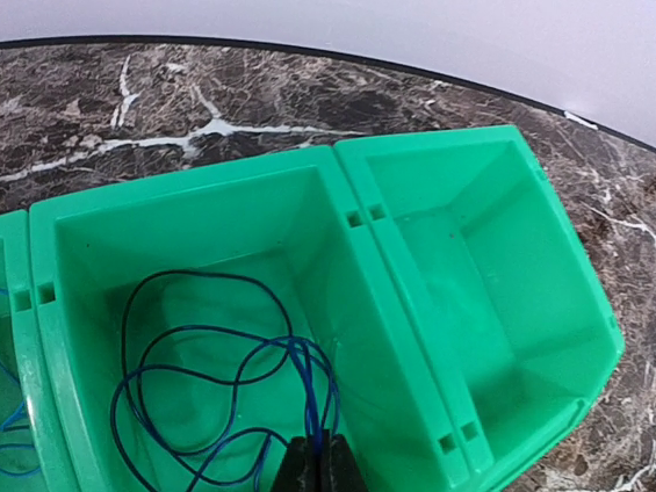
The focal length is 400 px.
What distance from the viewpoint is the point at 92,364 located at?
11.9 centimetres

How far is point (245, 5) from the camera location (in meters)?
0.279

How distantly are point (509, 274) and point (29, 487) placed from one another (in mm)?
291

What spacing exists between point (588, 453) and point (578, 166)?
0.272 m

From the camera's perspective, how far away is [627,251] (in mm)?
324

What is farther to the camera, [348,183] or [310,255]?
[310,255]

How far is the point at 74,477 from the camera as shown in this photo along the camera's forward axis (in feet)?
0.284

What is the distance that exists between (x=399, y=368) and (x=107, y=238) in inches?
4.67

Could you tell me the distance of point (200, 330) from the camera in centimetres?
18.8

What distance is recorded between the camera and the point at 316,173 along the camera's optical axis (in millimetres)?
155

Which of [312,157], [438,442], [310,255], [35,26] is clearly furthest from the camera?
[35,26]

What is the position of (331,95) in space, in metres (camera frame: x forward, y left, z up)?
(0.283, -0.003, 0.112)

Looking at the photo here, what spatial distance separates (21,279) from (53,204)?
29 mm

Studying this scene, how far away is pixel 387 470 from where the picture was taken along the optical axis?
6.17 inches

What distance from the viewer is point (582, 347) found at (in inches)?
7.30

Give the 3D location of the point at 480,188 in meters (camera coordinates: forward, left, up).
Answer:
(0.234, -0.094, 0.035)

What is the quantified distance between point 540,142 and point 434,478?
33.1 centimetres

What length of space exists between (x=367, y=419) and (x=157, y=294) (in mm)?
119

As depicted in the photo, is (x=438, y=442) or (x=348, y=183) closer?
(x=438, y=442)

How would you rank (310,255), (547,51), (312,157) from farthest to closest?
(547,51) > (310,255) > (312,157)

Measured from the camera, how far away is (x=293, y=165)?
0.494ft

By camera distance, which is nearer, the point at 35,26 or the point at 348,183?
the point at 348,183

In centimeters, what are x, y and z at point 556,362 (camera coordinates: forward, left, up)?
(20.3, -13.6, -6.9)
